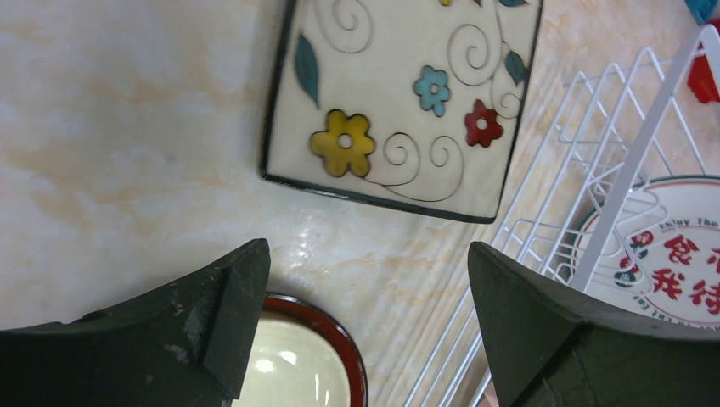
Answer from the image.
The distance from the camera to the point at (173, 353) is 8cm.
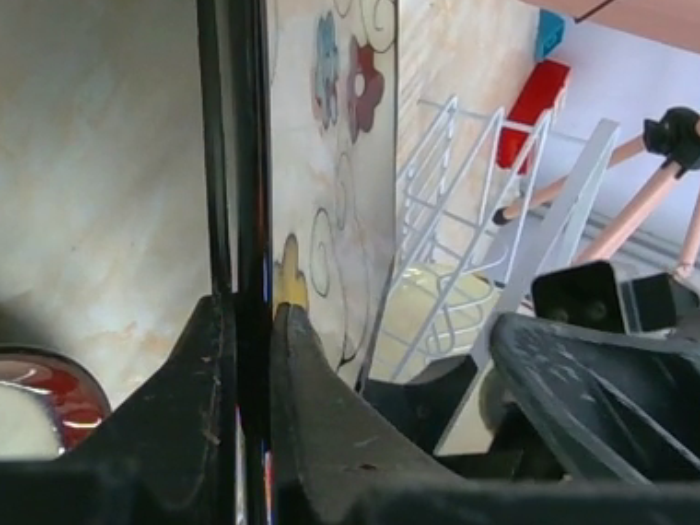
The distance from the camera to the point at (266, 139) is 13cm.
